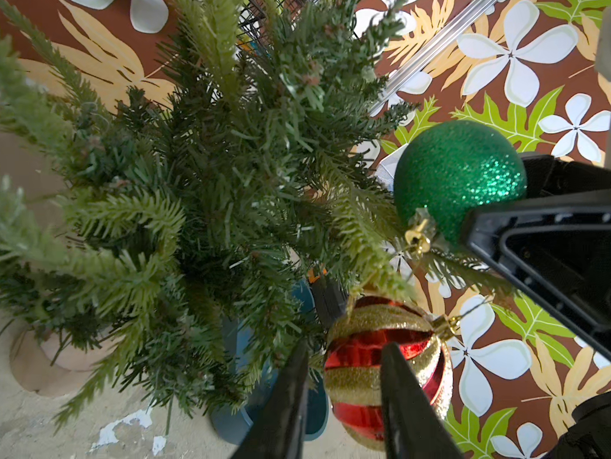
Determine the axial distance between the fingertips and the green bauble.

~4.4 centimetres

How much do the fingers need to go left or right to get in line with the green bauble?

4.5 centimetres to the right

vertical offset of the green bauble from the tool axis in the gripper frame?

4.5 centimetres up

